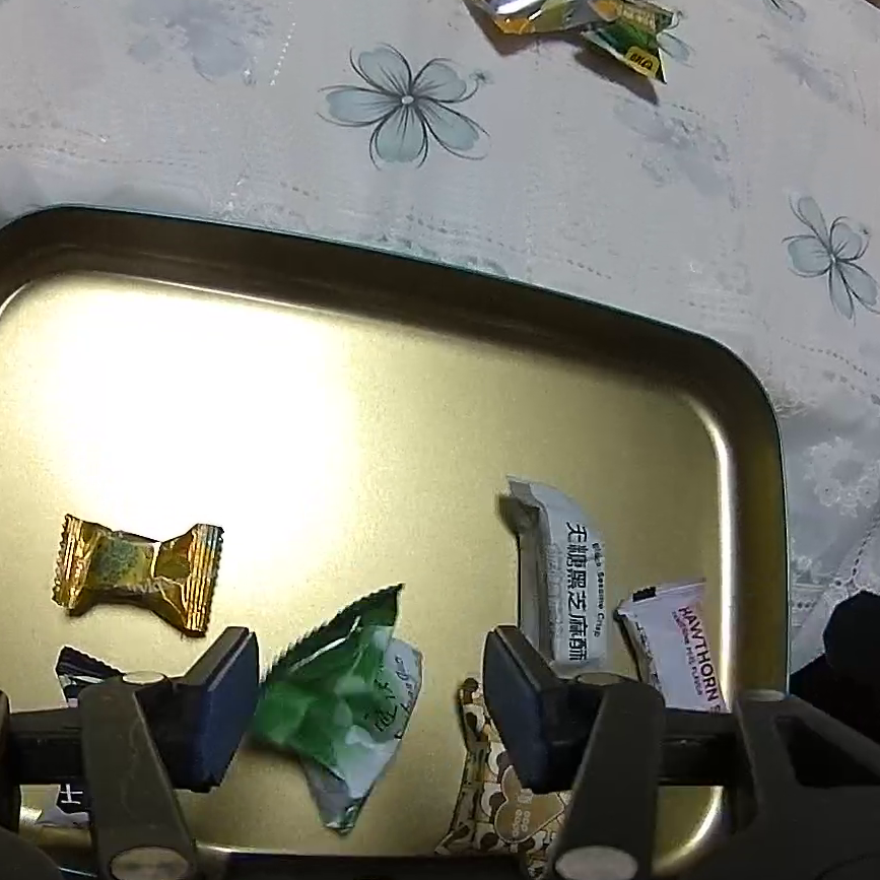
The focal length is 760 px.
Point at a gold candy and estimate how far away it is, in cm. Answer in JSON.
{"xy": [137, 573], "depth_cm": 22.5}
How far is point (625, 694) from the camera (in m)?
0.099
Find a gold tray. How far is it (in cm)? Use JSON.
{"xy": [188, 376], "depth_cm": 25.9}
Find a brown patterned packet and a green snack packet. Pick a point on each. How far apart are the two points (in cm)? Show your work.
Brown patterned packet: at (492, 792), depth ~ 22.1 cm
Green snack packet: at (345, 711), depth ~ 22.0 cm
Offset across the image ~ 5.4 cm
Depth offset = 22.1 - 22.0 = 0.1 cm
Straight-line distance = sqrt(offset across the image**2 + depth offset**2) = sqrt(5.4**2 + 0.1**2) = 5.4 cm
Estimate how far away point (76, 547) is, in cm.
22.5
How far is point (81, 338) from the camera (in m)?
0.254
